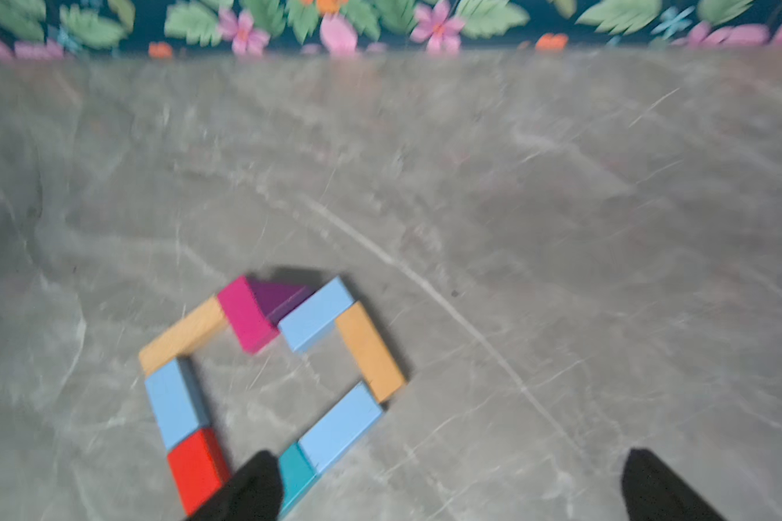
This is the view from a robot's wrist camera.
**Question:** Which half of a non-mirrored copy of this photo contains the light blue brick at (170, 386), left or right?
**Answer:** Left.

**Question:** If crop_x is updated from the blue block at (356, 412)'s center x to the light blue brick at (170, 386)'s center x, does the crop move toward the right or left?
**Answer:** Left.

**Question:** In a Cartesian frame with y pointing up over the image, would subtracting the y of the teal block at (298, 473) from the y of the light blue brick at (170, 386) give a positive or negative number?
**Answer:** Positive.

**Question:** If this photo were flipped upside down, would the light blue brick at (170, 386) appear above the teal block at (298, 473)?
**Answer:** No.

